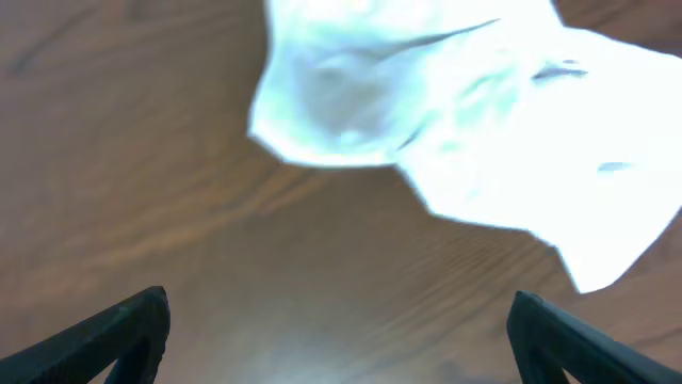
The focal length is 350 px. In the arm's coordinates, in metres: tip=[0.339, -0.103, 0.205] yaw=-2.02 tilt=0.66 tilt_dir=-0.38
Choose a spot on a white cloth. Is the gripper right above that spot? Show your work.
White cloth: pixel (410, 85)
Going straight down, the gripper lands at: (351, 285)
Gap right in the picture ≈ 0.052 m
Gap up in the picture ≈ 0.165 m
Picture right, in the arm's axes = (cos(yaw), sin(yaw)) = (cos(-2.02), sin(-2.02)) = (-0.434, -0.901)
Picture up, in the arm's axes = (-sin(yaw), cos(yaw)) = (0.901, -0.434)
Move = gap right × picture right + gap up × picture up = 0.052 × (-0.434, -0.901) + 0.165 × (0.901, -0.434) = (0.126, -0.118) m
Goal = tip + move = (0.339, -0.103) + (0.126, -0.118) = (0.465, -0.221) m
Distance to move = √(0.126² + (-0.118)²) = 0.173 m
Lined up (within 0.02 m)? 0.173 ≥ 0.02, so no
